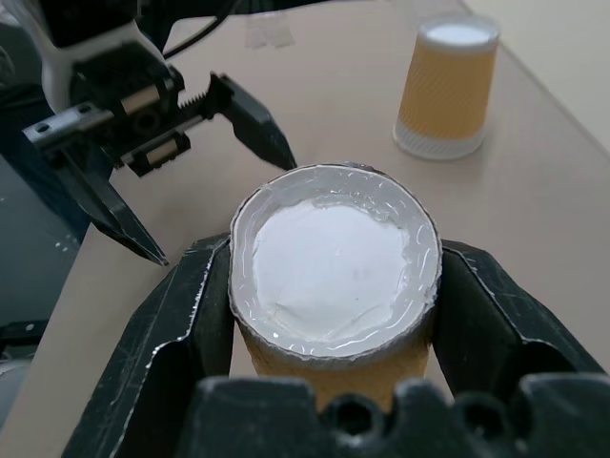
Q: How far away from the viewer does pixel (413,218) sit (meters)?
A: The camera sees pixel (413,218) at a depth of 0.09 m.
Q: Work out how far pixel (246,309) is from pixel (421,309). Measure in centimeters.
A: From pixel (246,309) to pixel (421,309) it is 4 cm.
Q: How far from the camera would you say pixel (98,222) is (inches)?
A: Looking through the camera, pixel (98,222) is about 7 in away.
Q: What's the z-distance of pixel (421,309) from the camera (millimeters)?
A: From the lens, pixel (421,309) is about 78 mm away.
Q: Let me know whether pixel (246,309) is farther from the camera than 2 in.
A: yes
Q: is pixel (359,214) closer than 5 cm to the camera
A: no
